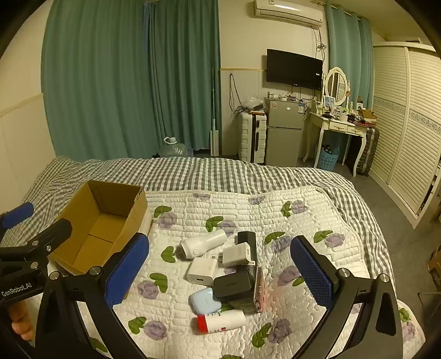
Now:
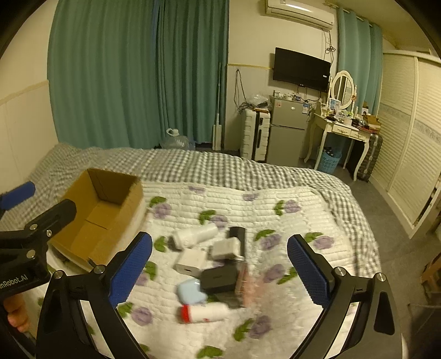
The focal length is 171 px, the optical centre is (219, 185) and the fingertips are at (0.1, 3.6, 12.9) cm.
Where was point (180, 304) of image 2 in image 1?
[194, 314]
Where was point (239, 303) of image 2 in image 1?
[256, 309]
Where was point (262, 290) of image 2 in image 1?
[277, 293]
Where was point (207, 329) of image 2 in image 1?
[225, 337]
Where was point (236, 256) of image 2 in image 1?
[248, 262]
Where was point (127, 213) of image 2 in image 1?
[131, 225]
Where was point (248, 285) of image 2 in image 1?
[263, 290]
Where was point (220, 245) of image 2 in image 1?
[230, 251]
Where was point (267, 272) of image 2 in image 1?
[280, 274]
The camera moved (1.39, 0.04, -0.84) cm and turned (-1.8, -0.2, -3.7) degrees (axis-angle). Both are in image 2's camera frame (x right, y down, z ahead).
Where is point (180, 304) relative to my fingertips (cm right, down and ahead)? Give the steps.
In image 1: (194, 314)
Lens distortion: too large to triangulate
Depth ≈ 24.8 cm
Right of the camera ≈ -7.2 cm
Down from the camera ≈ 21.5 cm
From the fingertips = (right, down, depth) - fingertips = (-7.2, 21.5, 24.8) - (0.1, 3.6, 12.9) = (-7.3, 17.9, 11.9) cm
Would the fingertips close on that exact spot? no
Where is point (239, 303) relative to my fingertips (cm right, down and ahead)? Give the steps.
In image 1: (256, 309)
Lens distortion: too large to triangulate
Depth ≈ 25.6 cm
Right of the camera ≈ 3.6 cm
Down from the camera ≈ 21.6 cm
From the fingertips = (right, down, depth) - fingertips = (3.6, 21.6, 25.6) - (0.1, 3.6, 12.9) = (3.5, 18.0, 12.7) cm
Would the fingertips close on that exact spot? no
